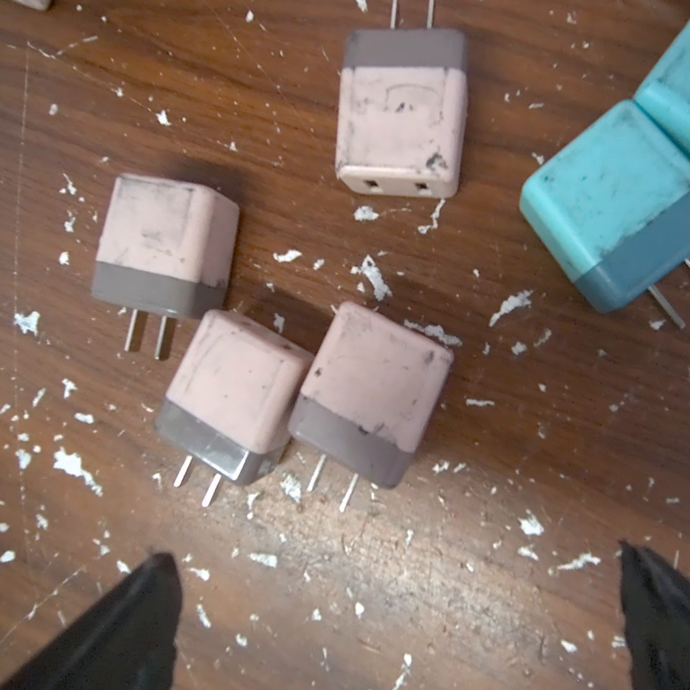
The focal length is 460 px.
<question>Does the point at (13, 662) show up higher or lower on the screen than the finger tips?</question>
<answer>lower</answer>
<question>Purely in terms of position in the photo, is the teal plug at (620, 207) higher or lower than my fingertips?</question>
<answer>higher</answer>
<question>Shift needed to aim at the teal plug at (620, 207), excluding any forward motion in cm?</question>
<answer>right: 6.9 cm / up: 5.5 cm</answer>
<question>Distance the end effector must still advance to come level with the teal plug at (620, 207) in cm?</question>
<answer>7.1 cm</answer>
